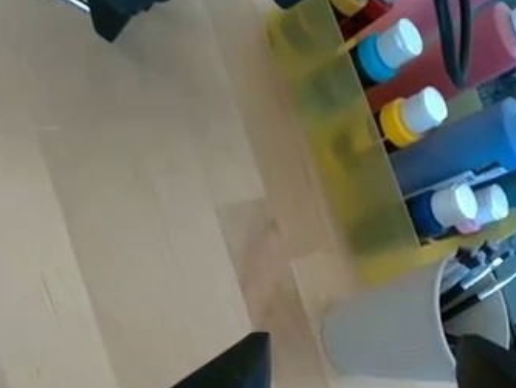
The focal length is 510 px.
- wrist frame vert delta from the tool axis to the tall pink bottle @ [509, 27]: Up: 9.4 cm
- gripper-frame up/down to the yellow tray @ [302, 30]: Up: 9.0 cm
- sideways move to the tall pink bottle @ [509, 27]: Right: 12.8 cm
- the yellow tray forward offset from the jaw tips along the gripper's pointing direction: 31.2 cm
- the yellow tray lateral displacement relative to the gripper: Left: 2.6 cm
